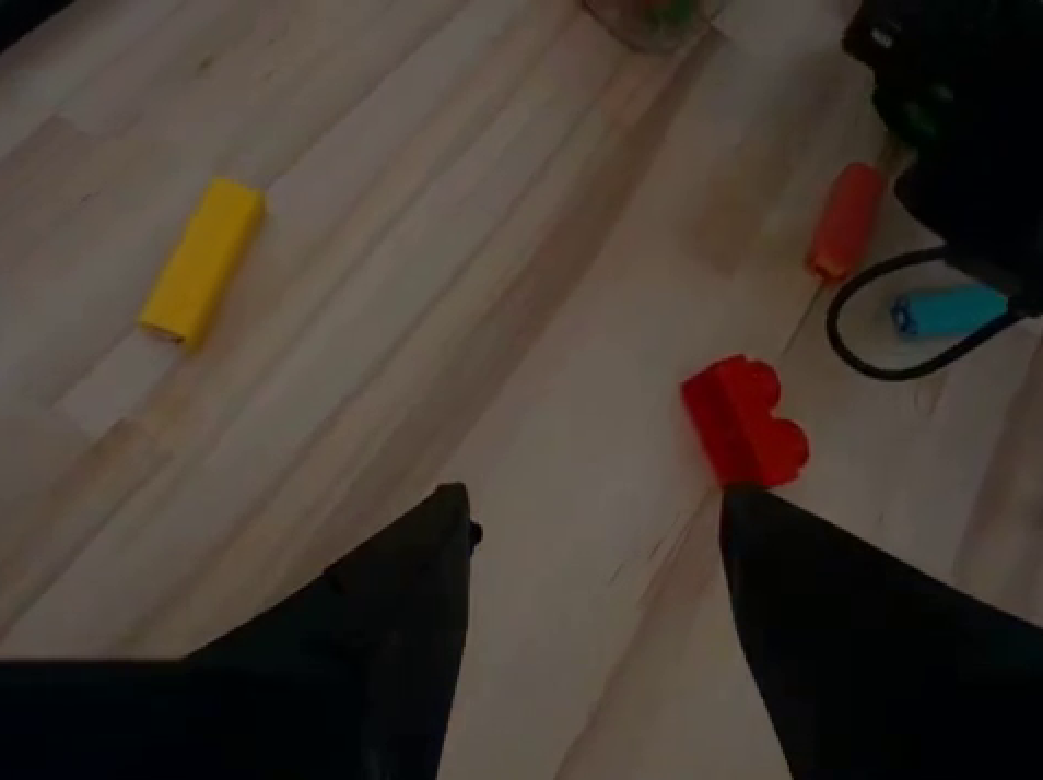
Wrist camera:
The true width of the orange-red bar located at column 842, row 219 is 3.0 centimetres.
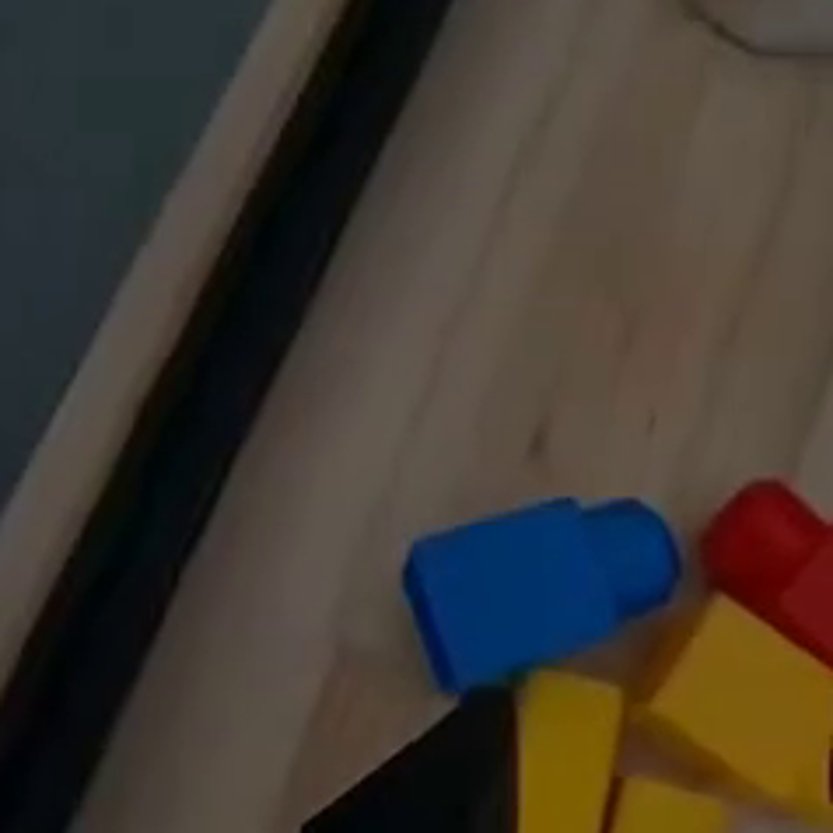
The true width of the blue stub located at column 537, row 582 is 3.3 centimetres.
